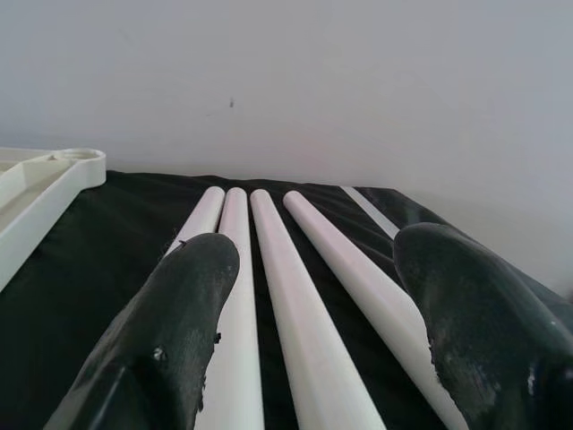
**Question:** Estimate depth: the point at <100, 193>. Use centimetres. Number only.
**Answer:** 44.2

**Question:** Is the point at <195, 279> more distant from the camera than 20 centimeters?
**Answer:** No.

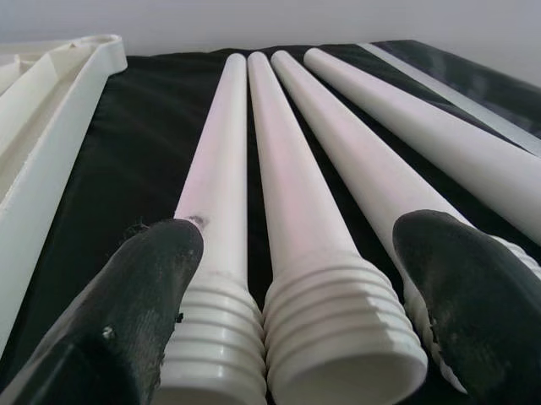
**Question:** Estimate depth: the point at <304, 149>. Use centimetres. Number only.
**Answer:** 20.4

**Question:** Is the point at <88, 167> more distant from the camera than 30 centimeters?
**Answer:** No.

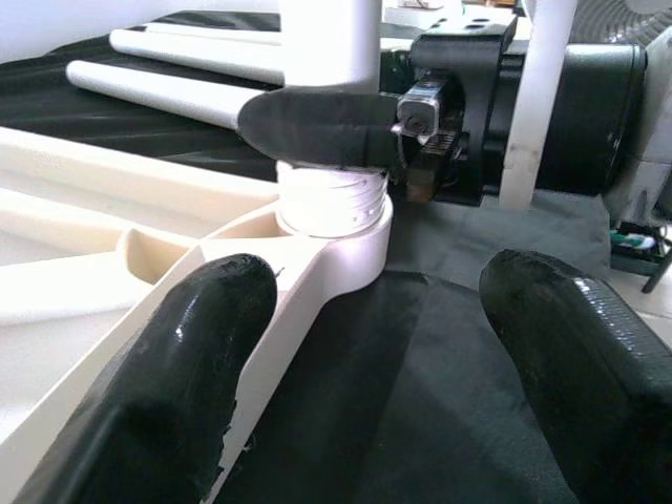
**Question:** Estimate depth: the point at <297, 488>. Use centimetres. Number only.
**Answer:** 13.1

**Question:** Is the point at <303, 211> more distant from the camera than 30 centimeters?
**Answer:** No.

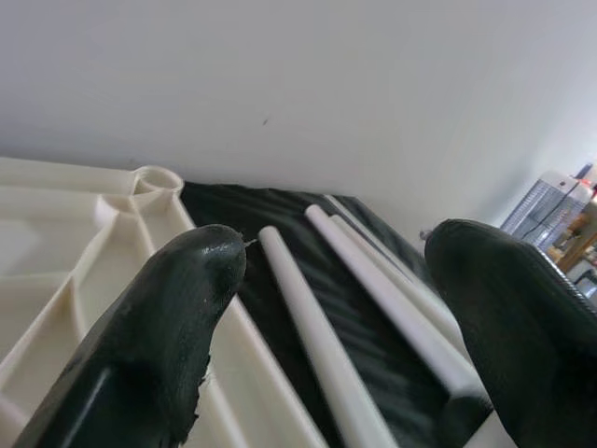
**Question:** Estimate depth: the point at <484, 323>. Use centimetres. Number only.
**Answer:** 7.7

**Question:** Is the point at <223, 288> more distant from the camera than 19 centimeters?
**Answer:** No.

